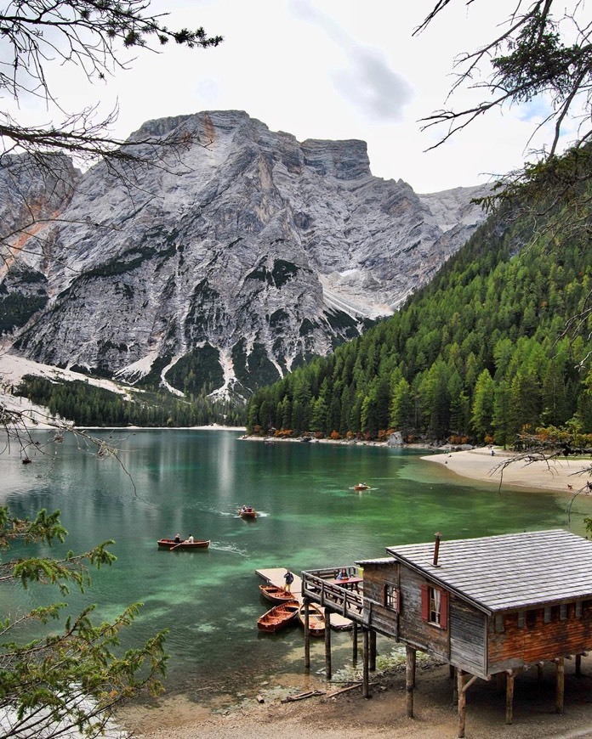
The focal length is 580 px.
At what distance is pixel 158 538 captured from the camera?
53312 mm

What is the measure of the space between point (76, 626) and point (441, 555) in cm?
1465

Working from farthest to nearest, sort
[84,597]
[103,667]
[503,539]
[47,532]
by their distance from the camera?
[84,597], [503,539], [103,667], [47,532]

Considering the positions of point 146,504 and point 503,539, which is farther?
point 146,504

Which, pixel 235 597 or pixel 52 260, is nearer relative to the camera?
pixel 52 260

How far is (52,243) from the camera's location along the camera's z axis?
8.33 meters

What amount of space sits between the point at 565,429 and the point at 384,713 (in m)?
15.3

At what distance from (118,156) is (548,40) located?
6.81 metres

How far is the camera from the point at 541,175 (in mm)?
9680

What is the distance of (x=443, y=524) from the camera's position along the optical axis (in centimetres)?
5478

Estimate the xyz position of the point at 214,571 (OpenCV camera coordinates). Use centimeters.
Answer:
(-610, 1517, 4341)

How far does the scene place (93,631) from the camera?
12688 millimetres

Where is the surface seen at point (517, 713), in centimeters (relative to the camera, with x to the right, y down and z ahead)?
(813, 1265, 2120)

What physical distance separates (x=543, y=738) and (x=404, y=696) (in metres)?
6.39

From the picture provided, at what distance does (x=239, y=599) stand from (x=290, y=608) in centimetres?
470

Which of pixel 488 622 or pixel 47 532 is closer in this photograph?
pixel 47 532

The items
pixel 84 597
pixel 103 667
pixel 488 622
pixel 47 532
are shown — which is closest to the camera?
pixel 47 532

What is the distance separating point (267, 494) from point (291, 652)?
47.8 m

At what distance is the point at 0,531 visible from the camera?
10820mm

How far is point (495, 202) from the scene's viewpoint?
35.7 feet

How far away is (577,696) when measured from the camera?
22.6 metres

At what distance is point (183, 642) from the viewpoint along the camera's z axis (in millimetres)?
30266

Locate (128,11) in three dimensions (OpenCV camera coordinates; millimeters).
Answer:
(-2121, -4549, 7336)
